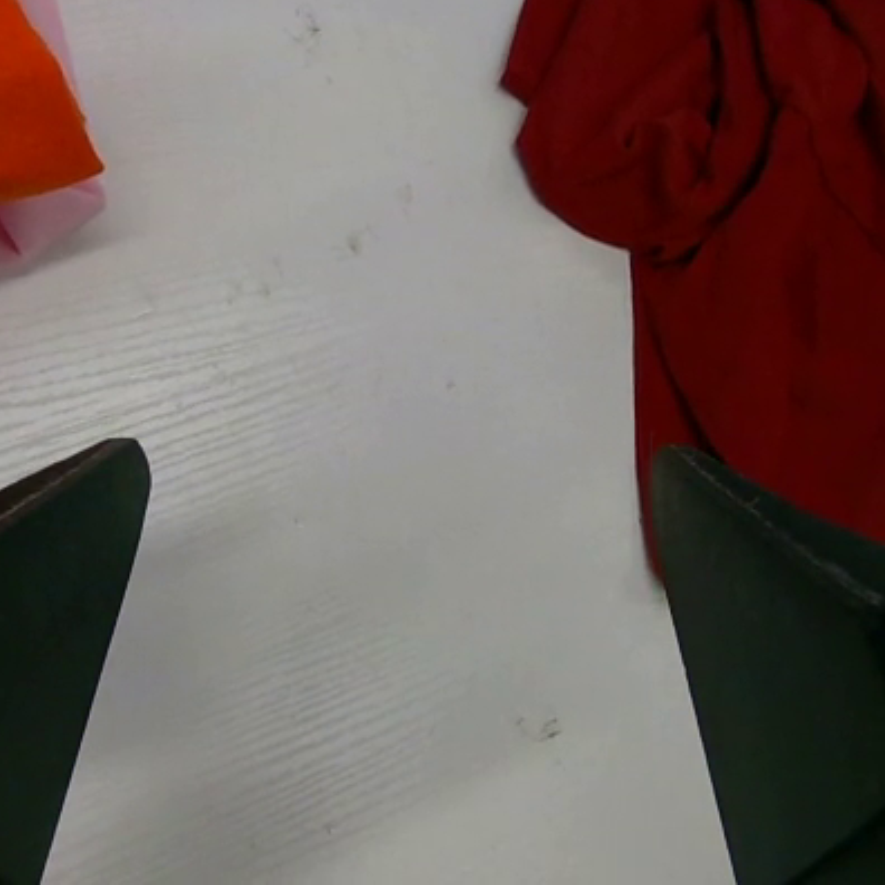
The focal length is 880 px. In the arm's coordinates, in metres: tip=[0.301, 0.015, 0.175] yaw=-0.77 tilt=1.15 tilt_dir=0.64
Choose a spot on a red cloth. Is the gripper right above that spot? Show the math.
Red cloth: at (836, 90)
Where the gripper would land: (262, 517)
Gap right in the image ≈ 0.216 m
Gap up in the image ≈ 0.173 m
Image right, in the arm's axes = (cos(yaw), sin(yaw)) = (cos(-0.77), sin(-0.77)) = (0.718, -0.696)
Image up, in the arm's axes = (-sin(yaw), cos(yaw)) = (0.696, 0.718)
Move = gap right * image right + gap up * image up = 0.216 * (0.718, -0.696) + 0.173 * (0.696, 0.718) = (0.275, -0.026) m
Goal = tip + move = (0.301, 0.015) + (0.275, -0.026) = (0.576, -0.011) m
Distance to move = sqrt(0.275^2 + (-0.026)^2) = 0.276 m
Lined up (within 0.02 m)? 0.276 >= 0.02, so no
